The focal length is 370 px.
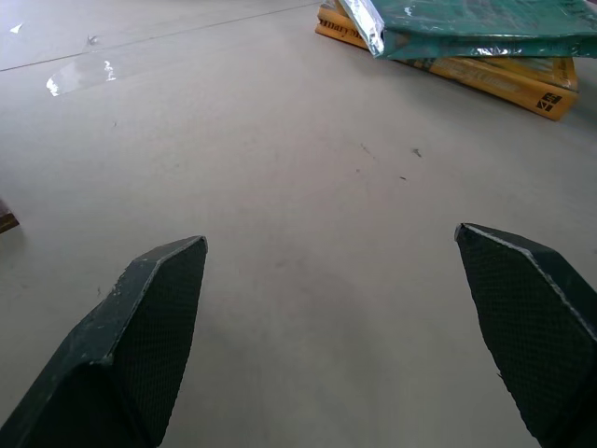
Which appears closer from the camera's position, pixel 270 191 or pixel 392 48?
pixel 270 191

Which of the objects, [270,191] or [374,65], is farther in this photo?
[374,65]

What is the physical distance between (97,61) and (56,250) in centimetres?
15.9

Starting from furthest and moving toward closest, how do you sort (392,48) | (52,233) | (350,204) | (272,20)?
(272,20)
(392,48)
(350,204)
(52,233)

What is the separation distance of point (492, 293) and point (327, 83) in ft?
0.777

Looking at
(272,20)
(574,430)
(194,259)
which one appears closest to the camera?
(574,430)

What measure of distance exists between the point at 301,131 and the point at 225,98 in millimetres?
57

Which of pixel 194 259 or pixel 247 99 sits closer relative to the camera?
pixel 194 259

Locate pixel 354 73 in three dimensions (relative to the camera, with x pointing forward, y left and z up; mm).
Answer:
(300, -45, 125)

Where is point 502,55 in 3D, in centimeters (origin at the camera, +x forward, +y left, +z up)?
(28.8, -16.2, 13.5)

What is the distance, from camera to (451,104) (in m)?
0.299

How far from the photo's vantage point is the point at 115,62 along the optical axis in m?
0.251

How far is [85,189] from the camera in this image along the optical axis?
17.8 cm

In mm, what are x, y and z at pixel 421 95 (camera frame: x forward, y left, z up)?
(298, -100, 106)

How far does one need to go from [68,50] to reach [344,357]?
26.8cm

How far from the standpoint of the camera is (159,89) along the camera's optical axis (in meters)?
0.240

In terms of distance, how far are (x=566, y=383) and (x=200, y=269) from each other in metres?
0.080

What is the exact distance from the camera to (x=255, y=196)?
0.637 feet

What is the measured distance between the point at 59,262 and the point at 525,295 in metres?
0.164

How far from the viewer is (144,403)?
63 mm

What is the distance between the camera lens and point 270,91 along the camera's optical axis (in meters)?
0.262

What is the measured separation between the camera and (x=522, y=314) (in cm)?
7.2

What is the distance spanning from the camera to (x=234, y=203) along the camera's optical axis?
189mm
